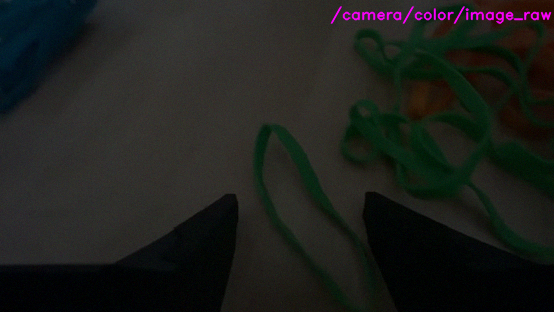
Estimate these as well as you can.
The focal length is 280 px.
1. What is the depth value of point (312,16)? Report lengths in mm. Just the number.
169
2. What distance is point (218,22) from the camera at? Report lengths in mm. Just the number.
175
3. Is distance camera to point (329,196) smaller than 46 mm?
No
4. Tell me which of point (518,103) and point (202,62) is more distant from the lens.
point (202,62)
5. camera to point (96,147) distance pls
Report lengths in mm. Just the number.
134
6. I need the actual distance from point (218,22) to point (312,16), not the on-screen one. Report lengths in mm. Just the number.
59
